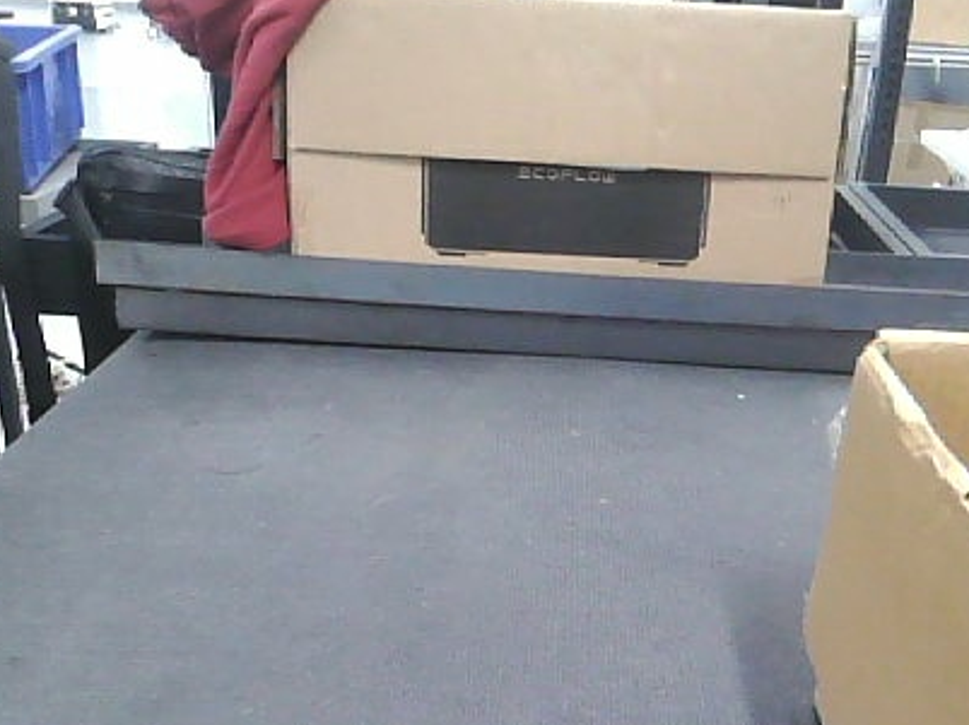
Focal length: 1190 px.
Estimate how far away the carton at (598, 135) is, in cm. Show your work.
Real span ≈ 45.0 cm
Edges: (287, 116), (838, 150)
Apparent span = √((838 − 287)² + (150 − 116)²) = 552 px
Depth = focal length × real span ÷ apparent span = 1190 × 45.0 ÷ 552 = 97.0 cm
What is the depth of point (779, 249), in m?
1.01
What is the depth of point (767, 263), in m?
1.02
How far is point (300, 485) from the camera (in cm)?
79.5
